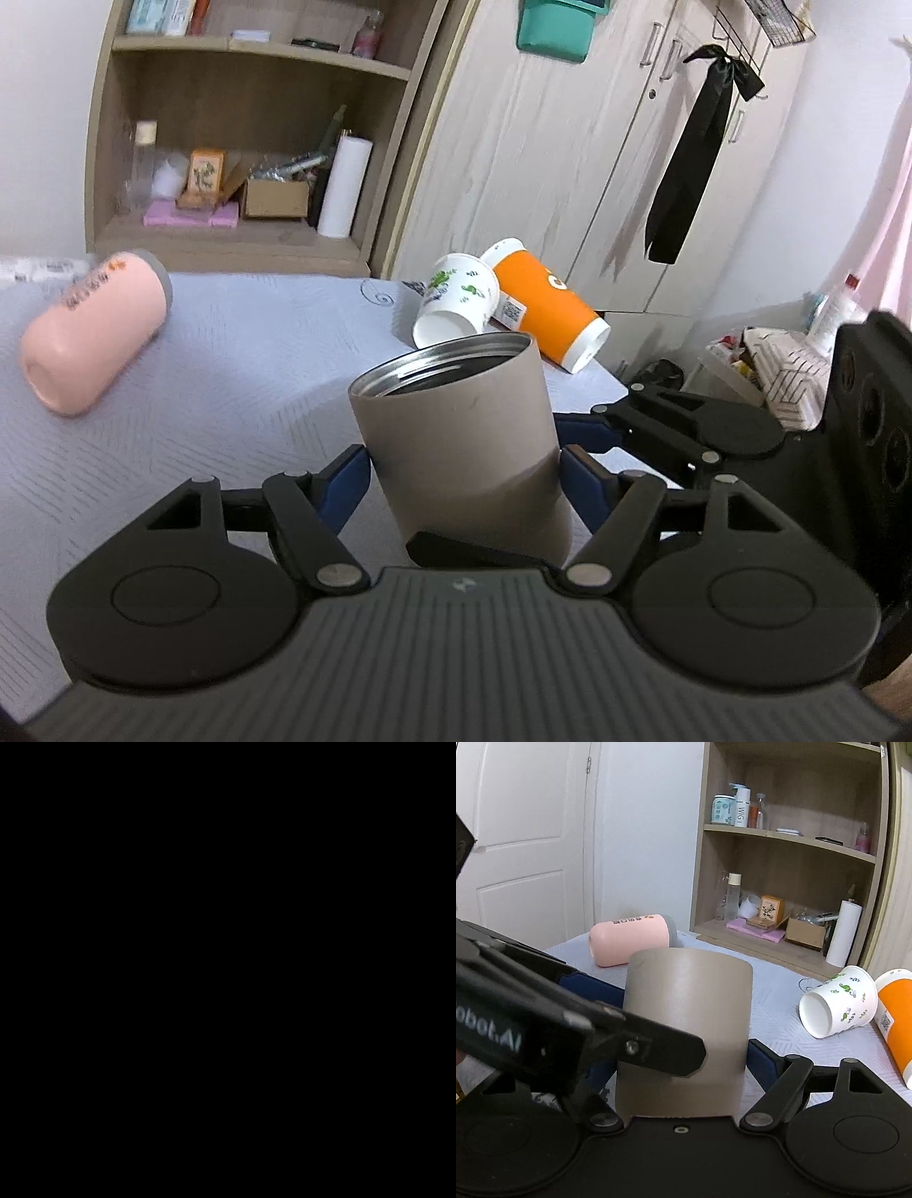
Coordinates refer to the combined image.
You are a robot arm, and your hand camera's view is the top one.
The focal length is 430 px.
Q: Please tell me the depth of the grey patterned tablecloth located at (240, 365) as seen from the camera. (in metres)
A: 0.263
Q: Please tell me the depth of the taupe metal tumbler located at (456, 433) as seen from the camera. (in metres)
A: 0.123
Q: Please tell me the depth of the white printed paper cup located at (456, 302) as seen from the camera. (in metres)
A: 0.329
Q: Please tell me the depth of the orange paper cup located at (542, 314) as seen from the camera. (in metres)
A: 0.398
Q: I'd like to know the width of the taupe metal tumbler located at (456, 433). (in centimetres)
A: 6.3
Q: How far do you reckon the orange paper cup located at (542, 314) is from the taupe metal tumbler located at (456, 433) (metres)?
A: 0.293
